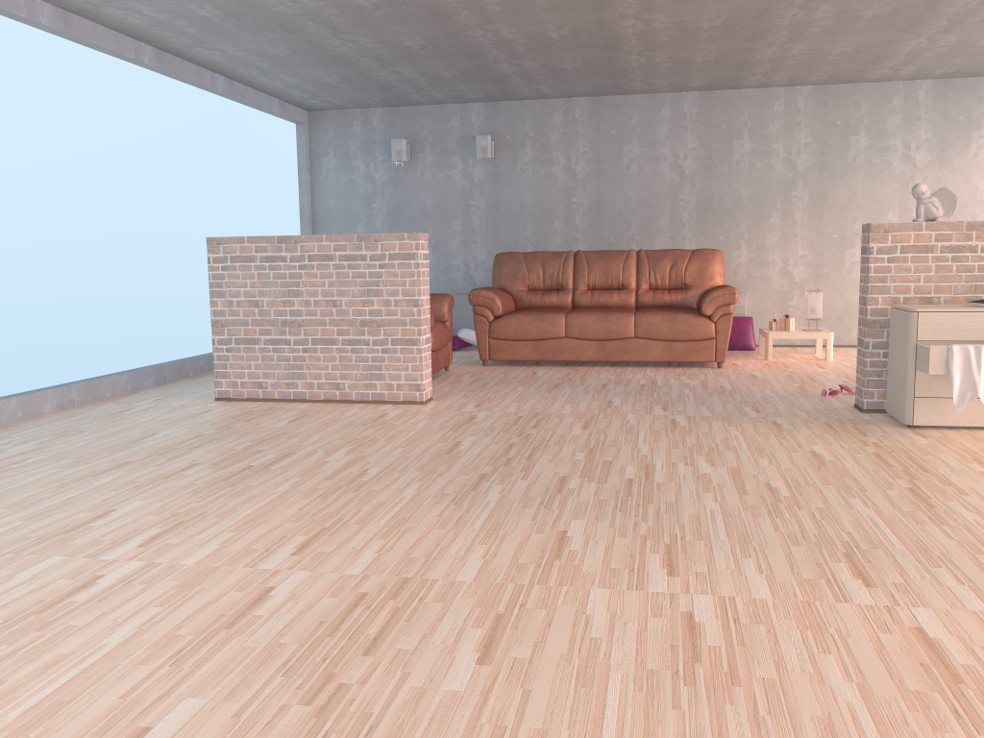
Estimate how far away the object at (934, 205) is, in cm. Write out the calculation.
Edge pixels: (913, 197), (956, 197)
Physical size ≈ 23.8 cm
Size in pixels = 956 - 913 = 43 px
Focal length ≈ 850 px
Distance = focal length * physical size / size in pixels = 850 * 23.8 / 43 = 470.5 cm
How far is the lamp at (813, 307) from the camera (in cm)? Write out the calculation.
Edge pixels: (814, 290), (813, 330)
Physical size ≈ 35.2 cm
Size in pixels = sqrt((814 - 813)^2 + (330 - 290)^2) = 40 px
Distance = focal length * physical size / size in pixels = 850 * 35.2 / 40 = 748.0 cm
